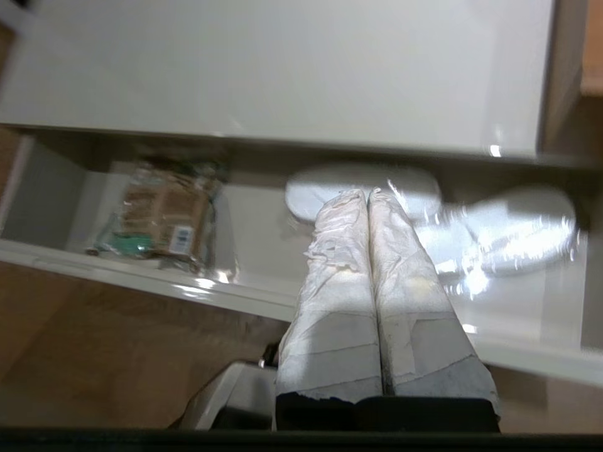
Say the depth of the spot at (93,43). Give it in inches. About 29.6 inches from the camera.
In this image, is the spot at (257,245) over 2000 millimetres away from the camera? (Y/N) N.
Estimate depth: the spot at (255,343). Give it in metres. That's 1.151 metres.
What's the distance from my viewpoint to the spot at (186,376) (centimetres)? The spot at (186,376) sits about 119.2 centimetres away.
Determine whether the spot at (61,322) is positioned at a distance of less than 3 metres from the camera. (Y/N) Y.
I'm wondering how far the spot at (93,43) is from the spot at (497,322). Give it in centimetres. Roughly 83.4 centimetres in a straight line.
